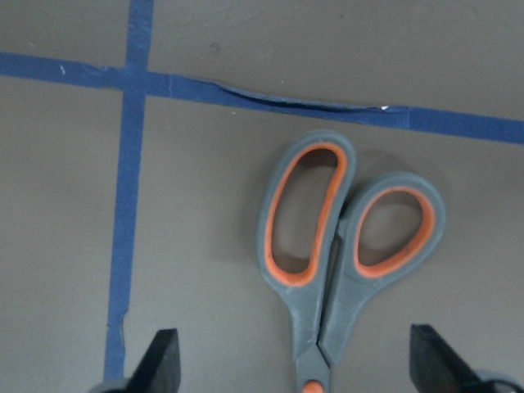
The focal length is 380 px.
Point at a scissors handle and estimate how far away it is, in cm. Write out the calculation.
Pixel: (300, 290)
Edges: (257, 232), (329, 248)
Span in the image = sqrt((329 - 257)^2 + (248 - 232)^2) = 74 px
Real span ≈ 3.3 cm
Depth = focal length * real span / span in the image = 380 * 3.3 / 74 = 16.9 cm
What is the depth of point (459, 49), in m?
0.158
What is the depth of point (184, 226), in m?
0.174
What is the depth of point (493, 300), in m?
0.177
